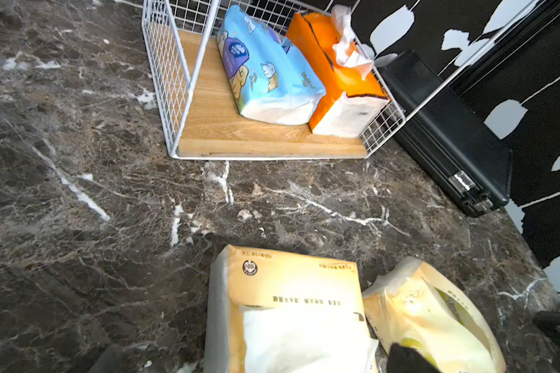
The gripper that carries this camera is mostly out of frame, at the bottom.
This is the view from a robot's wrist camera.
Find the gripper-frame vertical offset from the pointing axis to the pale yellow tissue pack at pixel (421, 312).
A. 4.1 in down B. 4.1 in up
A
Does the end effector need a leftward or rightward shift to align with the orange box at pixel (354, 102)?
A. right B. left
A
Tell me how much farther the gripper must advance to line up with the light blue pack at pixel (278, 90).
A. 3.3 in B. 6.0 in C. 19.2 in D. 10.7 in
D
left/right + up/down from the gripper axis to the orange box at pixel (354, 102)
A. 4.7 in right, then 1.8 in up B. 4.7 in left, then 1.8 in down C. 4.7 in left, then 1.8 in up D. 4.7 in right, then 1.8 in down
A
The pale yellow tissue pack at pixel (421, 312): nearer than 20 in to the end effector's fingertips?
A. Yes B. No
A
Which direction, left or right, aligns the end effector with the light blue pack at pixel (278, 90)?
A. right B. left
A
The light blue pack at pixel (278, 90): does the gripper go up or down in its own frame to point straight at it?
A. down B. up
B
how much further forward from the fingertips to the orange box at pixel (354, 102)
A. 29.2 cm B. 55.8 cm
A
